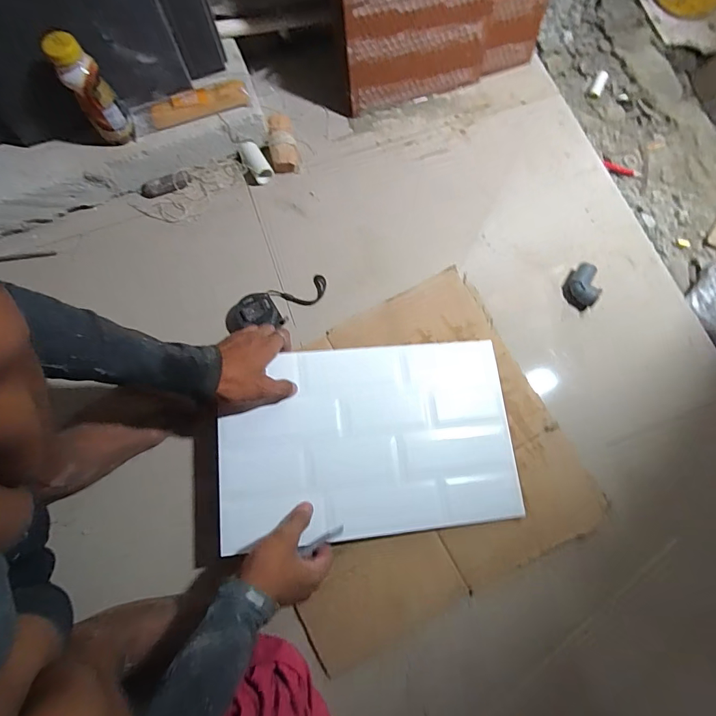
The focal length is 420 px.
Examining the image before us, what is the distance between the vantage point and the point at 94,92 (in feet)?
1.904

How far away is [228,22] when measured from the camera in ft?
2.355

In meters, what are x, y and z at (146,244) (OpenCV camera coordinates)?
(-0.372, -0.200, 0.738)

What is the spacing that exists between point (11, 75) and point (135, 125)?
5.94 inches

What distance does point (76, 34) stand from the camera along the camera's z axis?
1.846ft

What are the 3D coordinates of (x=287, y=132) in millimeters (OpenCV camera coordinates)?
(-123, -393, 732)

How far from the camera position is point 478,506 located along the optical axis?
1.841 ft

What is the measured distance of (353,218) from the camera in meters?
0.735

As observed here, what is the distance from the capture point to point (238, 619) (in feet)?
1.338

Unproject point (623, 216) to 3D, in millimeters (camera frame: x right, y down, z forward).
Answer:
(450, -240, 713)

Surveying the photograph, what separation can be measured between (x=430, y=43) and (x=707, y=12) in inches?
26.27

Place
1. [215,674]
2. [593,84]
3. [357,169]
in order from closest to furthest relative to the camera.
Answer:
[215,674], [357,169], [593,84]

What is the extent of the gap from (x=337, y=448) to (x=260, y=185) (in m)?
0.479

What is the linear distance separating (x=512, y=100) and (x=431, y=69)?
163 mm

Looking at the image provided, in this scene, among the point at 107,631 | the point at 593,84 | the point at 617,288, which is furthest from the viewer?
the point at 593,84

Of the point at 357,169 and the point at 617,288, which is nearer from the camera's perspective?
the point at 617,288

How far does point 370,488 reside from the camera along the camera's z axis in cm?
55.7

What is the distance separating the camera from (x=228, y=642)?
1.341 feet

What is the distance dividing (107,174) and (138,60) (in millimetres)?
173

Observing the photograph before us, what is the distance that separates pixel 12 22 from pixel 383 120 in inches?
21.34

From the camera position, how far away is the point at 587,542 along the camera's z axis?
0.665 m

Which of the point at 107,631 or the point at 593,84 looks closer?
the point at 107,631

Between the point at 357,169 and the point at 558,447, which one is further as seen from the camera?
the point at 357,169
